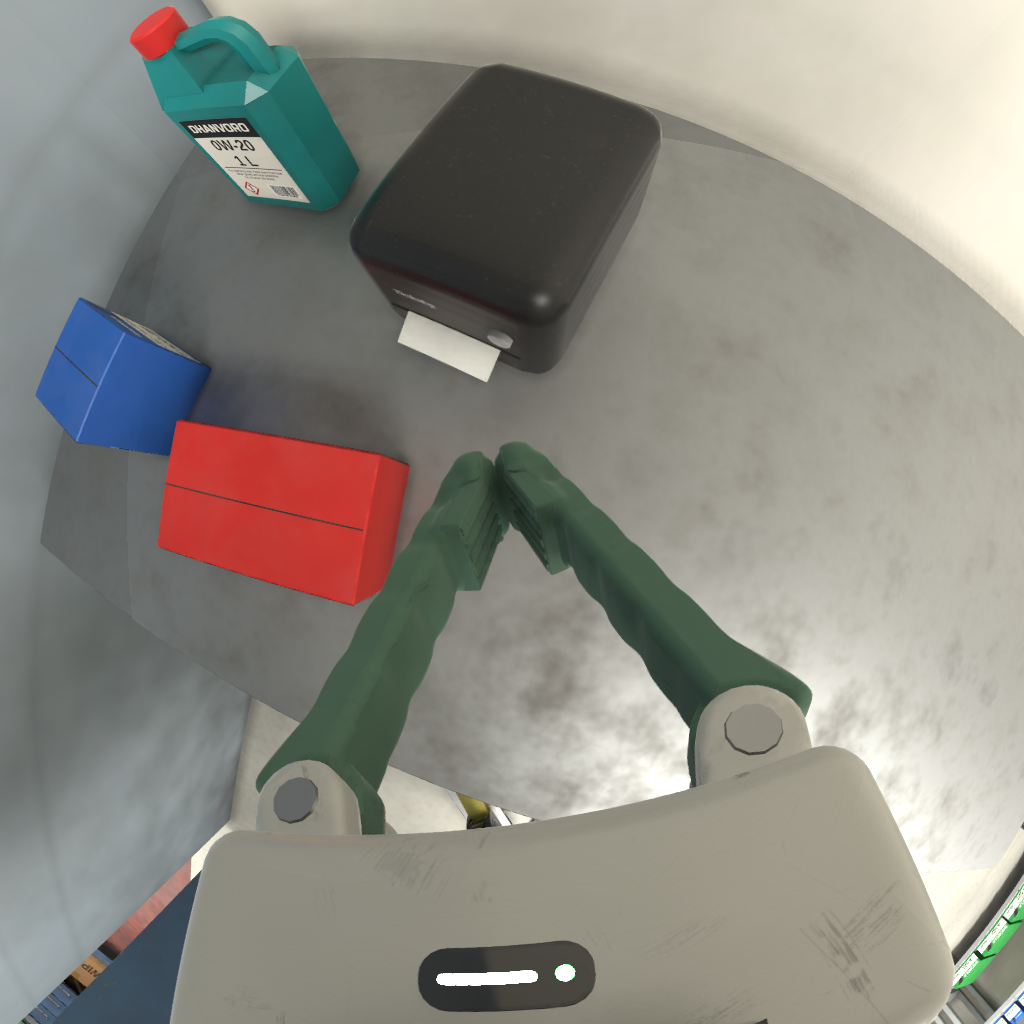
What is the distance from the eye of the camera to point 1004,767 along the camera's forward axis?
309mm

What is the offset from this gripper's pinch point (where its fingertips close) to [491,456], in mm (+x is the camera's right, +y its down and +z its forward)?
(-10, -29, 163)

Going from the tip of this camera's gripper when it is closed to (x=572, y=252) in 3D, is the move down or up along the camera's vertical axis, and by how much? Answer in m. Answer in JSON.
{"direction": "up", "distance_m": 0.114}

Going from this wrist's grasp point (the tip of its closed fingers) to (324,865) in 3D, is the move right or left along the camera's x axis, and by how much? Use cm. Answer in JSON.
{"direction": "left", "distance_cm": 2.1}

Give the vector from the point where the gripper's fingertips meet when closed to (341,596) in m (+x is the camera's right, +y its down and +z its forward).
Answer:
(-0.096, 0.059, 0.097)

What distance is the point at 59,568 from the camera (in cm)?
46.9

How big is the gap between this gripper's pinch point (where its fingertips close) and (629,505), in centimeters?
18.0

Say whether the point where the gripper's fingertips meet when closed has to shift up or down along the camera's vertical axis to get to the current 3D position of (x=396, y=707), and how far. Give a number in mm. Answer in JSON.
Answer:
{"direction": "down", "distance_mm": 54}

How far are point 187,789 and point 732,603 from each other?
135.9cm

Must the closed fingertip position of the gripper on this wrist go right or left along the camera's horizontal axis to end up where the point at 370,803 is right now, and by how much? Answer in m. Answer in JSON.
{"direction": "left", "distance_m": 0.023}

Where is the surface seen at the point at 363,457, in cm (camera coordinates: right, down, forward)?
(-8.6, -3.1, 27.2)

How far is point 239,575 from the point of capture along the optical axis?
349mm

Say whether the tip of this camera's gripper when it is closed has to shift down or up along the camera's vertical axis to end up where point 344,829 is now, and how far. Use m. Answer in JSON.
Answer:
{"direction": "down", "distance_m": 0.060}

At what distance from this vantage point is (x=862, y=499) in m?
0.324

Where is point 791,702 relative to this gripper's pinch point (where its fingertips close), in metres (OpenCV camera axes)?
(0.048, 0.040, -0.112)

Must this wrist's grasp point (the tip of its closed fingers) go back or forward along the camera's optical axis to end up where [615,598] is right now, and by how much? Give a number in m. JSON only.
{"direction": "back", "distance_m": 0.068}

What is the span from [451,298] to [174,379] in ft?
0.819

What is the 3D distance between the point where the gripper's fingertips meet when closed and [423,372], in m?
0.198

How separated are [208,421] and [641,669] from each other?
39.6 centimetres

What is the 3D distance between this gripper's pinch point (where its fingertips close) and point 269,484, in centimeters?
17.6
